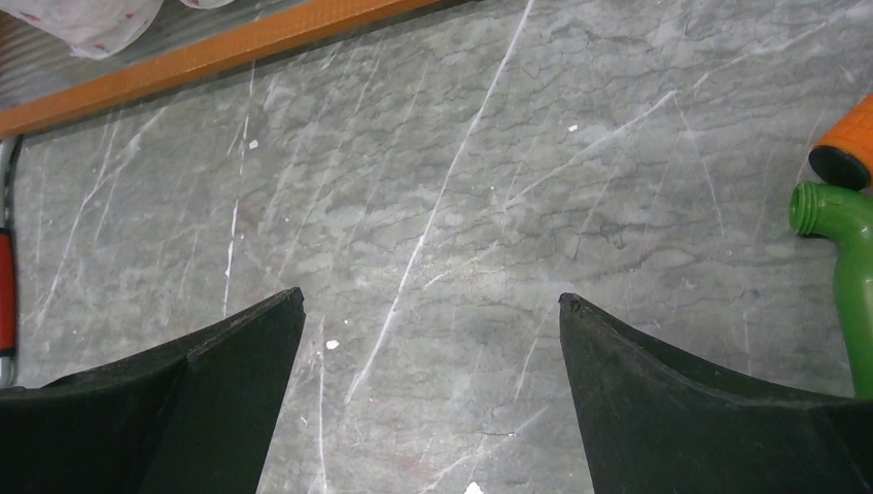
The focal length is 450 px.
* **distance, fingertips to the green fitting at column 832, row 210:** 6 inches
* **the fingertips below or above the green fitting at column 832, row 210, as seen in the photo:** below
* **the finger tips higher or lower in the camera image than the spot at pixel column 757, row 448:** higher
